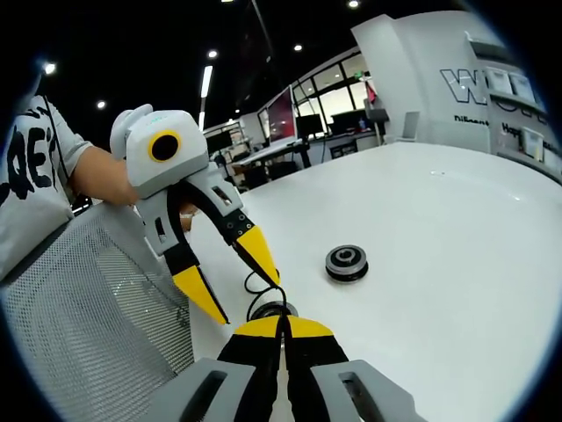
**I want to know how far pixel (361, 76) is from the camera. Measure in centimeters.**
244.7

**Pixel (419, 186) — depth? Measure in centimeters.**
30.9

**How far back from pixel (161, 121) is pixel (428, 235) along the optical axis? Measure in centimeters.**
8.0

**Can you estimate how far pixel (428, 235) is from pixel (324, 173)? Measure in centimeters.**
42.8

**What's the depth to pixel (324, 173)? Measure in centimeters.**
57.0

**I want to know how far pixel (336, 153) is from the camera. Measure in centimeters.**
208.5

